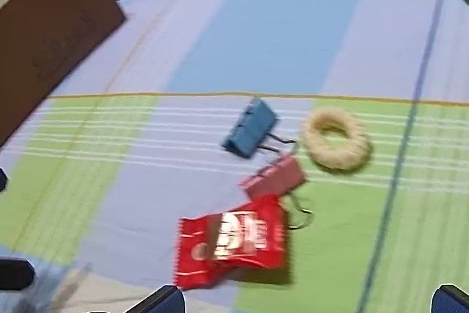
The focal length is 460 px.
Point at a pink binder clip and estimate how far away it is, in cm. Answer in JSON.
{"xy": [276, 181], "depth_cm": 30.3}
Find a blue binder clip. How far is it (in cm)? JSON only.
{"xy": [251, 128], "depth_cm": 33.3}
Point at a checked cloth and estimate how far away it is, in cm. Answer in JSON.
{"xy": [244, 46], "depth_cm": 40.8}
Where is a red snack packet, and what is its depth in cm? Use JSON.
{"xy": [232, 251], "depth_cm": 27.3}
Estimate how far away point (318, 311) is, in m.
0.261
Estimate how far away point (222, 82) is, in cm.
38.7
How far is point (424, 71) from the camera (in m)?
0.343
